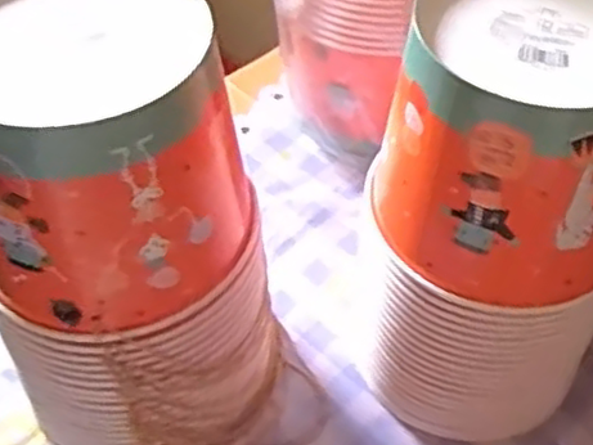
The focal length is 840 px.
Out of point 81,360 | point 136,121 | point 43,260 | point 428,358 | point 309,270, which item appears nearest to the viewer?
point 136,121

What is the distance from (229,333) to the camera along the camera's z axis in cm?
51.2

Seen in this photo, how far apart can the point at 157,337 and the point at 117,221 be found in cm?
9.1

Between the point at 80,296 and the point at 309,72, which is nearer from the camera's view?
the point at 80,296

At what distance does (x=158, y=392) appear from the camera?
0.506 metres

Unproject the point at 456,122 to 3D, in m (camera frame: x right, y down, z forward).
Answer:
(0.077, -0.048, 0.398)

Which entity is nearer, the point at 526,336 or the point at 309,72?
the point at 526,336

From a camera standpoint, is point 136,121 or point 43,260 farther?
point 43,260

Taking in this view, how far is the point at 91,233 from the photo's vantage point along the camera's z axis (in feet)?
1.329

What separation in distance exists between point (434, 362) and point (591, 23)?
22.7 centimetres

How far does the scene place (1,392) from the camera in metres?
0.603

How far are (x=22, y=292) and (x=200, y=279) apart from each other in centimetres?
8.8

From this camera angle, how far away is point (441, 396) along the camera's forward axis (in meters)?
0.549

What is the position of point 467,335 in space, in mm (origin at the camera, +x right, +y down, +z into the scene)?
(104, 69, 508)

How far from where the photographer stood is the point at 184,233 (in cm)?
43.2

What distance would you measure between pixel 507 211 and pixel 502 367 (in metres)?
0.159

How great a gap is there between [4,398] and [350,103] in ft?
1.124

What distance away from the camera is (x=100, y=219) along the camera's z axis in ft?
1.310

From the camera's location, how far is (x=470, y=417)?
1.841 feet

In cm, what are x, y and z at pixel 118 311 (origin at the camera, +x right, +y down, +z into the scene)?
(-9.0, 4.5, 44.6)

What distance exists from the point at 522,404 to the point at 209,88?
311 millimetres

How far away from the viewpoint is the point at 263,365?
1.905 feet

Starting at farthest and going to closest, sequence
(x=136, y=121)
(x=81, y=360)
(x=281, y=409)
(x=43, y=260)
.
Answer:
(x=281, y=409) → (x=81, y=360) → (x=43, y=260) → (x=136, y=121)
